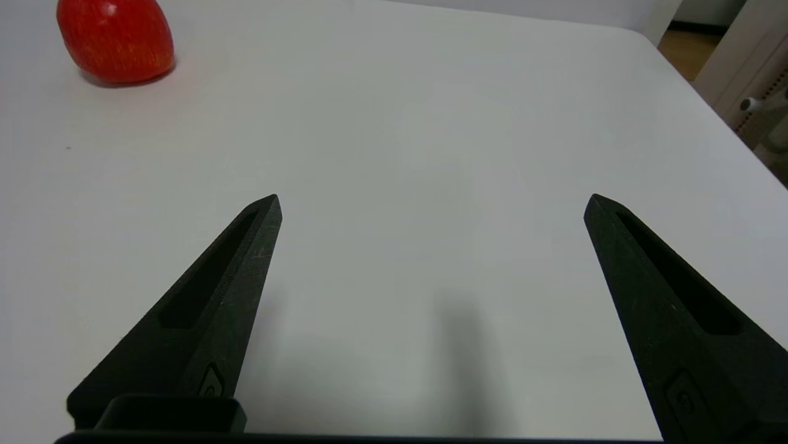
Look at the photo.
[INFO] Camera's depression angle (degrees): 46
